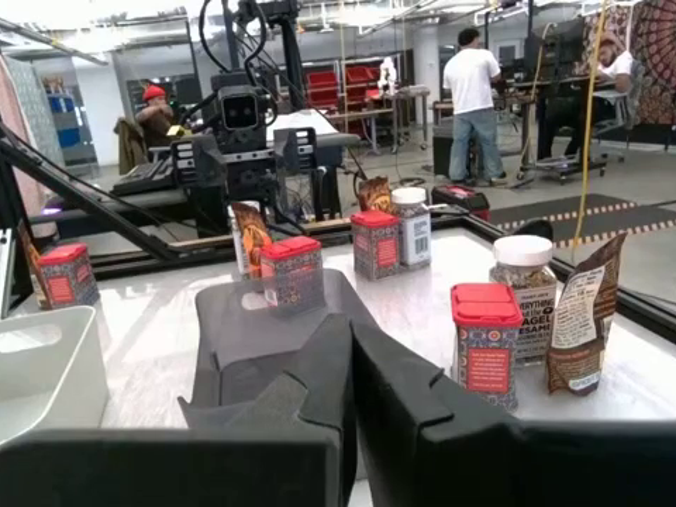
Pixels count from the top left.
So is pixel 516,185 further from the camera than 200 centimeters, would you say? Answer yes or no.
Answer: Yes.
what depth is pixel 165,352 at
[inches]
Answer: The camera is 19.1 inches from pixel 165,352.
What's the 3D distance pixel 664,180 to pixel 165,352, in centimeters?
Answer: Estimated: 486.0 centimeters.
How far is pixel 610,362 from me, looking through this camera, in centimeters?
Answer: Maybe 41.4 centimeters.
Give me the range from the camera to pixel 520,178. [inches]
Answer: 176.6 inches from the camera.
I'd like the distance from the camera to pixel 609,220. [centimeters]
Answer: Maybe 342.5 centimeters.
